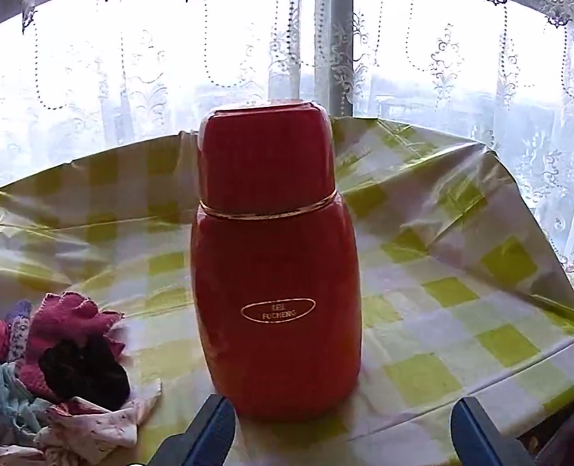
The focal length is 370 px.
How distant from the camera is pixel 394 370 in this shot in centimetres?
30.8

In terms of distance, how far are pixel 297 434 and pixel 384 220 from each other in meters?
0.372

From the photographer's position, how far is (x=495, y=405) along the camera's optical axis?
25.3cm

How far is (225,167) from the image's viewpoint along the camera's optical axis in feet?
0.708

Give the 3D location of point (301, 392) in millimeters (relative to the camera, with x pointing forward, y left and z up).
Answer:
(252, -9, -116)

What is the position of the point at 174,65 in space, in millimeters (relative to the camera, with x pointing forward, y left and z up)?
(651, 226, 335)

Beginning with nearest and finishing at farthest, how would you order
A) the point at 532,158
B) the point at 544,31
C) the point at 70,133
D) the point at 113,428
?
the point at 113,428 < the point at 70,133 < the point at 544,31 < the point at 532,158

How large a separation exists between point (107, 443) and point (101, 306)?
24.9 cm

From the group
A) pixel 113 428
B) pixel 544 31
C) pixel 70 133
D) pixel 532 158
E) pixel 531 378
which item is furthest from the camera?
pixel 532 158

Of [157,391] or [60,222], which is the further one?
[60,222]

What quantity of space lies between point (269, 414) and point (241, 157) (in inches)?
7.47

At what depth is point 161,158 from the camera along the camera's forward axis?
64.2 centimetres

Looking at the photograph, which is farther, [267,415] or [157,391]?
[157,391]

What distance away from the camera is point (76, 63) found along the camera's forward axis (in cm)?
56.7

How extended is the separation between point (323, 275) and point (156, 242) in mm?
432

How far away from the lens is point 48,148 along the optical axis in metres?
0.607

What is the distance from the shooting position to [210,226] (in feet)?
0.754

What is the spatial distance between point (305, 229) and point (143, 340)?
0.849 ft

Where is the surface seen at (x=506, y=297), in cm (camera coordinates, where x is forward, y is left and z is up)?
(39.7, -27.2, -7.3)

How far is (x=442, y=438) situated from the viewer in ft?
0.768

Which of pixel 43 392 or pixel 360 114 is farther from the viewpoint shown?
pixel 360 114

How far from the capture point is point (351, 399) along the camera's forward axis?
28.3cm

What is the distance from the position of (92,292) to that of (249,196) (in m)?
0.388
